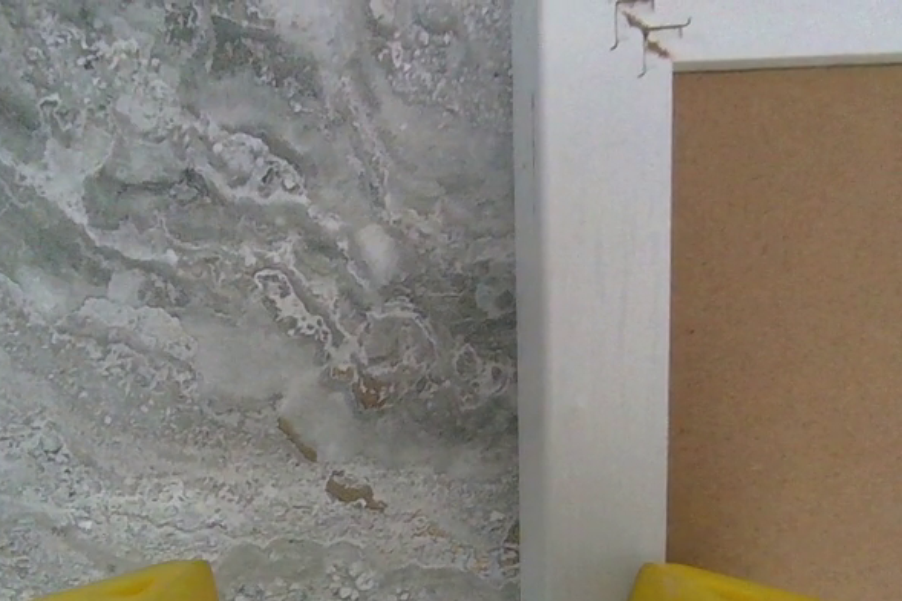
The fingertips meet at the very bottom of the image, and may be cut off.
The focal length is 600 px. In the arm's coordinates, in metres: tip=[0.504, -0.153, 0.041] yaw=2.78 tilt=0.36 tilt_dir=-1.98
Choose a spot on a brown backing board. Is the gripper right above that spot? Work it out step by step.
Brown backing board: pixel (787, 321)
Going straight down, the gripper lands at: (429, 540)
Offset right in the image ≈ 0.059 m
Offset up in the image ≈ 0.042 m
Image right, in the arm's axes = (cos(yaw), sin(yaw)) = (cos(2.78), sin(2.78)) = (-0.935, 0.354)
Image up, in the arm's axes = (-sin(yaw), cos(yaw)) = (-0.354, -0.935)
Move = offset right * image right + offset up * image up = 0.059 * (-0.935, 0.354) + 0.042 * (-0.354, -0.935) = (-0.070, -0.018) m
Target = tip + move = (0.504, -0.153) + (-0.070, -0.018) = (0.434, -0.171) m
Distance to move = sqrt((-0.070)^2 + (-0.018)^2) = 0.072 m
Lined up (within 0.02 m)? 0.072 >= 0.02, so no
